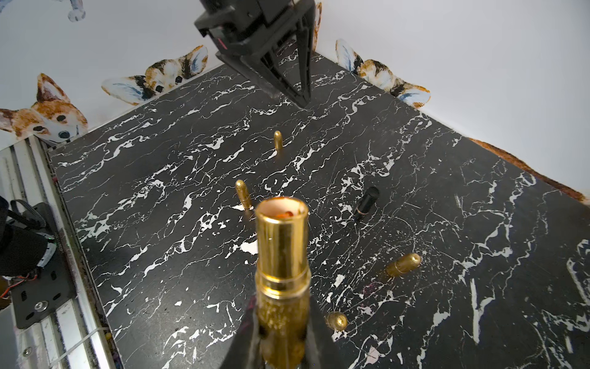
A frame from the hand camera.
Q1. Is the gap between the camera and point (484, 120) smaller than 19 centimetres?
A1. No.

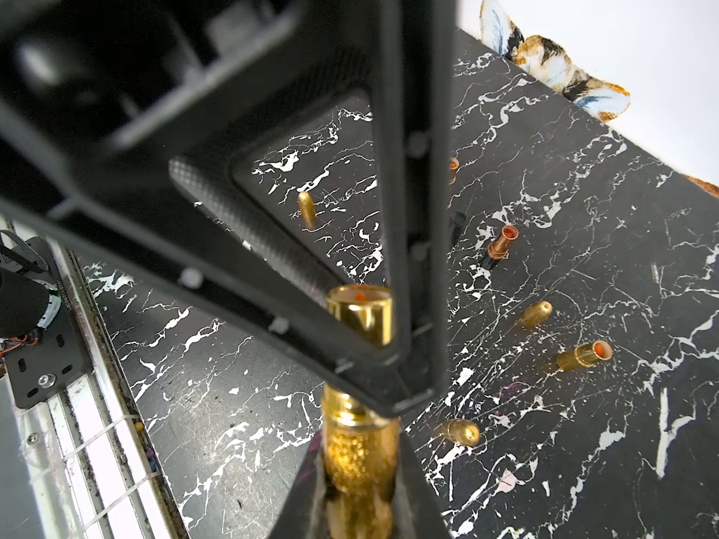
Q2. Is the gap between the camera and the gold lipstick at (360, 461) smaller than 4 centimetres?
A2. No.

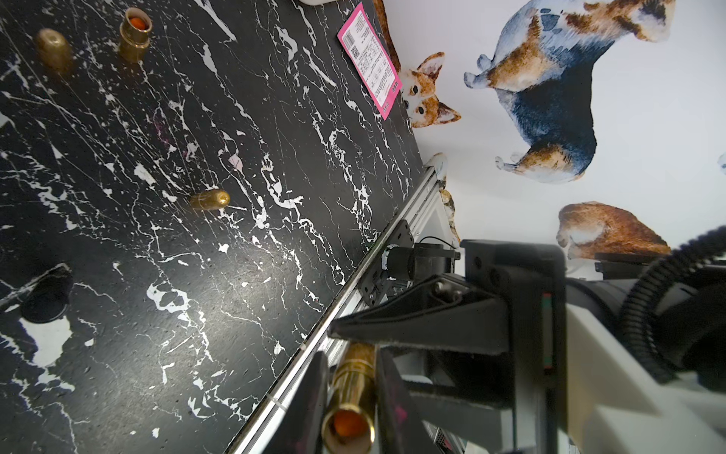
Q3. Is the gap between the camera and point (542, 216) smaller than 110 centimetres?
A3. Yes.

